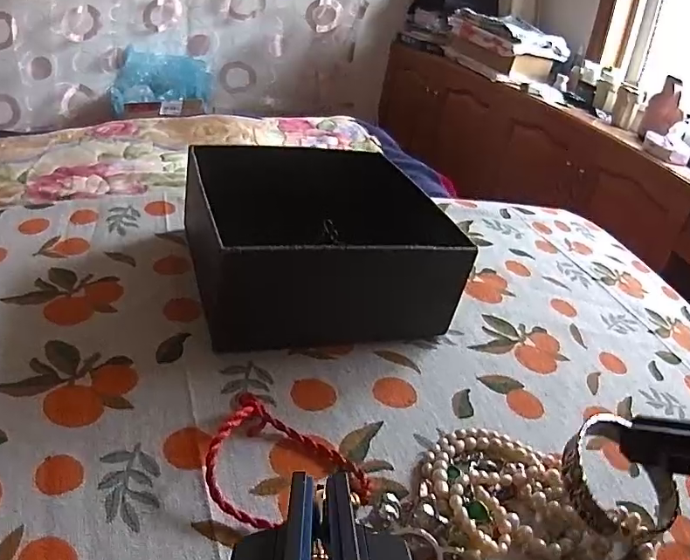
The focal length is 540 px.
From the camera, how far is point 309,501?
0.342ft

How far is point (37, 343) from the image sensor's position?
0.223m

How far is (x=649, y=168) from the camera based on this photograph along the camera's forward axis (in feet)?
4.165

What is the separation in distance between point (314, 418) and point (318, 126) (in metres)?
1.384

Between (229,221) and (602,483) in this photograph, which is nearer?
(602,483)

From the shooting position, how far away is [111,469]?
17.7cm

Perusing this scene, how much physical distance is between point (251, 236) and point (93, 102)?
73.49 inches

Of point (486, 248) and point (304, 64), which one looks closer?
point (486, 248)

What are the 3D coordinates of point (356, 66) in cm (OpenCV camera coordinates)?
(5.8, -92.8, 220.2)

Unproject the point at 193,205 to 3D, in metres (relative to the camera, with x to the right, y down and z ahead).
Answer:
(-0.082, -0.042, 0.284)

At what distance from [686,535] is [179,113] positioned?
1896 millimetres

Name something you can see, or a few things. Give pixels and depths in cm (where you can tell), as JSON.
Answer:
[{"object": "silver open bangle", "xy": [618, 486]}, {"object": "floral quilt", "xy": [112, 154], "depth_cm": 116.8}, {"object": "red cord bracelet", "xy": [251, 450]}, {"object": "cluttered wooden cabinet", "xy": [583, 146], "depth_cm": 146.4}, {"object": "open black box", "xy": [339, 294], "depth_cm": 24.6}]

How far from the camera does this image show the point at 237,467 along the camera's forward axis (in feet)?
0.630

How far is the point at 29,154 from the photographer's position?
3.606 feet

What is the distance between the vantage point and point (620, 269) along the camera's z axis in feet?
1.437

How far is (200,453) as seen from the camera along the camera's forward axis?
0.193 m

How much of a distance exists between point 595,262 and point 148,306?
36.4 centimetres

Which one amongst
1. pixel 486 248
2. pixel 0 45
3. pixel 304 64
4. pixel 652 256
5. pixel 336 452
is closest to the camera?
pixel 336 452
